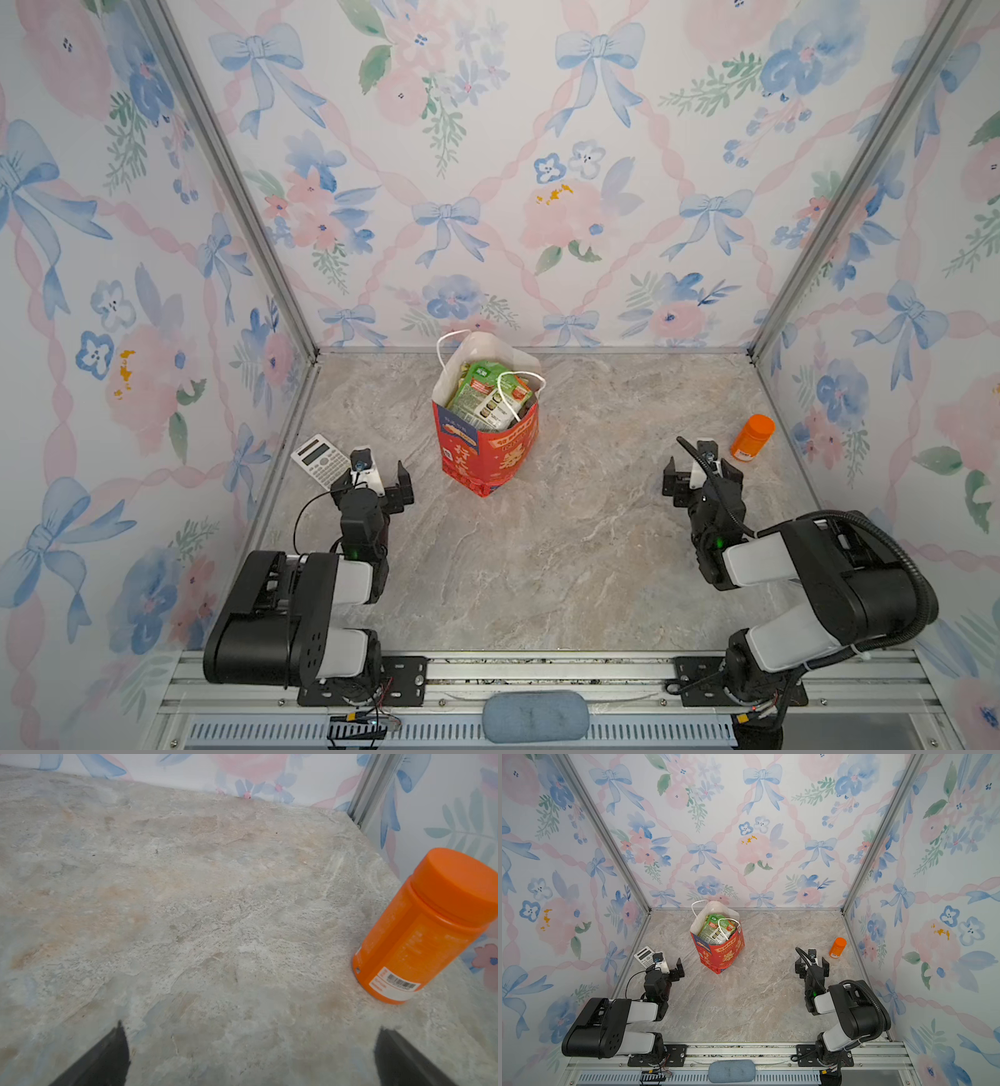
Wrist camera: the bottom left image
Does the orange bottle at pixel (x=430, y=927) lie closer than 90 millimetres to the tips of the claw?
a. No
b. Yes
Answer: a
